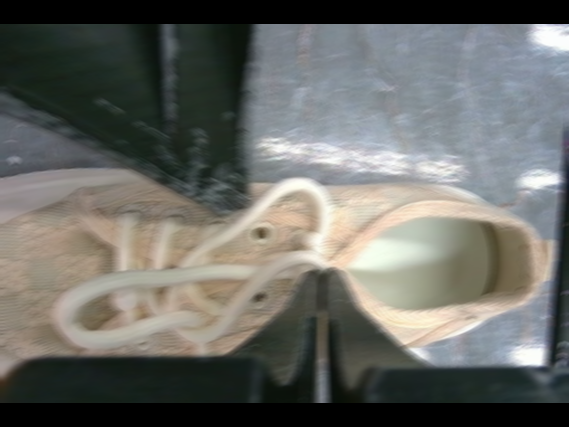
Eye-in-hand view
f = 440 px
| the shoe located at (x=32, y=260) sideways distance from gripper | Left by 0.107 meters. |
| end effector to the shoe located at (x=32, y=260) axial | 0.012 meters. |
